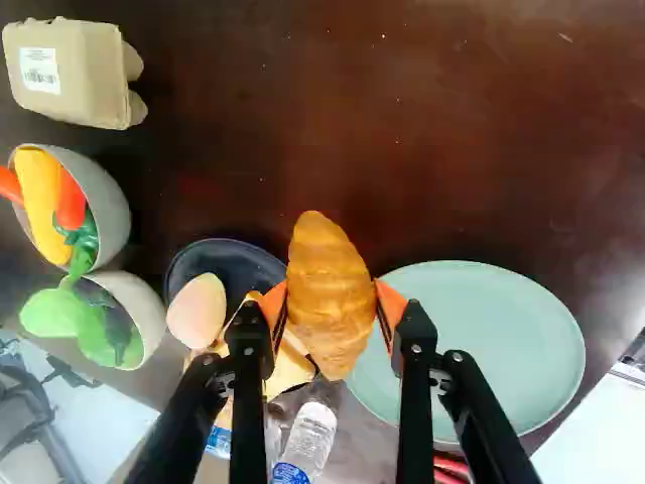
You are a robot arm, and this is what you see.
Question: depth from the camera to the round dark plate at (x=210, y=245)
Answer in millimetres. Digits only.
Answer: 298

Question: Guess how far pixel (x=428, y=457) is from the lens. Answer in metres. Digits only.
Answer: 0.081

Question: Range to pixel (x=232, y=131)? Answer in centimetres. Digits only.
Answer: 25.5

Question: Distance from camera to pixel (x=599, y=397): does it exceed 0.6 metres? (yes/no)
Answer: No.

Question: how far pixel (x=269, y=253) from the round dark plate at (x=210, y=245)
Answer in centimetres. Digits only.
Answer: 7.5

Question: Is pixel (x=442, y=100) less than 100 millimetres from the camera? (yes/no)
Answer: No.

